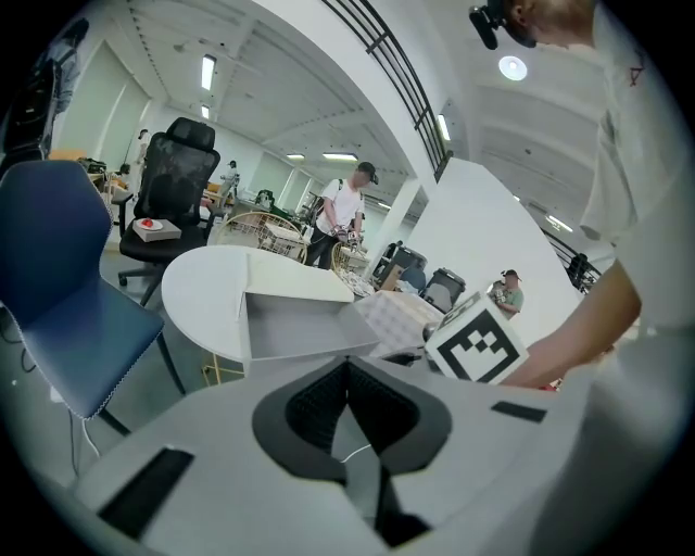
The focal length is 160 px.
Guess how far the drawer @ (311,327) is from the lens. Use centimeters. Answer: Somewhere near 33.6 cm.
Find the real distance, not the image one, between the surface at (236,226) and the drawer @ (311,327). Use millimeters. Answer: The distance is about 4017 mm.
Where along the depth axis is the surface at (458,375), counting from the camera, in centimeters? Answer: 10.6 cm from the camera.
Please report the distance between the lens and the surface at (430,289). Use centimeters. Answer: Approximately 205.7 cm.
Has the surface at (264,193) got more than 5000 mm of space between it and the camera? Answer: nope
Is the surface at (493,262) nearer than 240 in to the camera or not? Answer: yep
